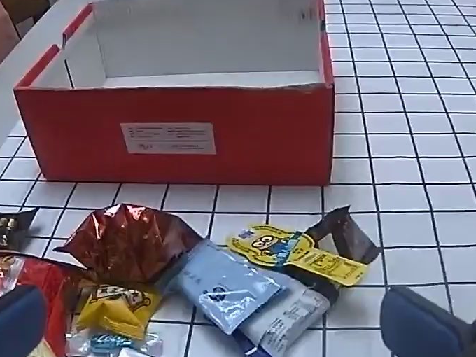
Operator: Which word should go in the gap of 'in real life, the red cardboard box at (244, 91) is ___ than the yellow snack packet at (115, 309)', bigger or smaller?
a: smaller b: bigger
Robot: b: bigger
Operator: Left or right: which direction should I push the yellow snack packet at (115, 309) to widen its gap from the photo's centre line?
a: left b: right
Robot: a: left
